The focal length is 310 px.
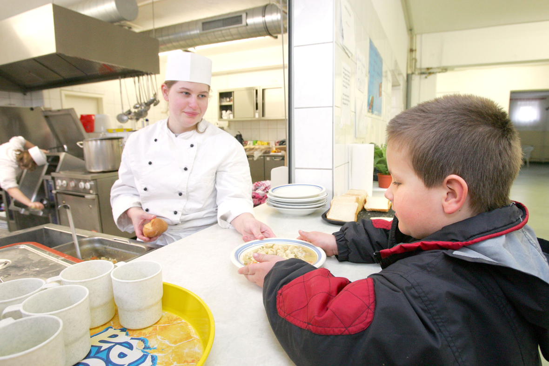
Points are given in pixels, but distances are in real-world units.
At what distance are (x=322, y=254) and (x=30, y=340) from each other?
67cm

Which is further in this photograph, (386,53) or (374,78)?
(386,53)

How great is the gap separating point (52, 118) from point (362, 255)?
447cm

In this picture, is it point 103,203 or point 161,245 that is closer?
point 161,245

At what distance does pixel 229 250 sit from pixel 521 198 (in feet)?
18.2

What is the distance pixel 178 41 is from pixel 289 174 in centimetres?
371

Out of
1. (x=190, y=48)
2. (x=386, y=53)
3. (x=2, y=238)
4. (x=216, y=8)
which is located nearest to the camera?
(x=2, y=238)

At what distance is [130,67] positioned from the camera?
326 centimetres

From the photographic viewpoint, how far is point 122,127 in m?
6.11

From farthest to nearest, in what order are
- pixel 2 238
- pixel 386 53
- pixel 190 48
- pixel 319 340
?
pixel 190 48 > pixel 386 53 > pixel 2 238 > pixel 319 340

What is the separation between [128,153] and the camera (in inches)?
57.5

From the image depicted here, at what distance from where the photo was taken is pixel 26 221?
3.39 metres

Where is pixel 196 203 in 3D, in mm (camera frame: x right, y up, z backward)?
(-374, -99, -1456)

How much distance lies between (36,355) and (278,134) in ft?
21.2

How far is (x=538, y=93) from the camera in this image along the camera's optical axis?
7070 mm

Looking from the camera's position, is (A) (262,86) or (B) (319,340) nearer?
(B) (319,340)

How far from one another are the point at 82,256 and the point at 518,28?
24.7ft

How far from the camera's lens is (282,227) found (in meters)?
1.30

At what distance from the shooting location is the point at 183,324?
61 cm

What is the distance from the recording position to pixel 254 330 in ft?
2.01

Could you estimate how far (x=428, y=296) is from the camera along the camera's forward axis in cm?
49

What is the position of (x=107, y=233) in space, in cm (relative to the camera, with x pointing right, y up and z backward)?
(-165, -50, -301)

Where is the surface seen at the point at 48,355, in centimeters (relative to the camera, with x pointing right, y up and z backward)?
(-28, -22, -38)
